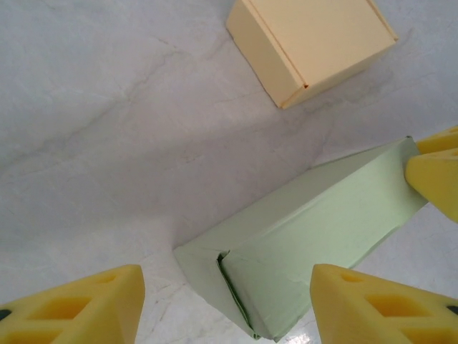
If the robot was trying to centre the tan box near <315, 43>, did its aim overshoot to the left?
=> Yes
Is a small rightward camera yaw a good way to centre the tan box near <315, 43>?
=> Yes
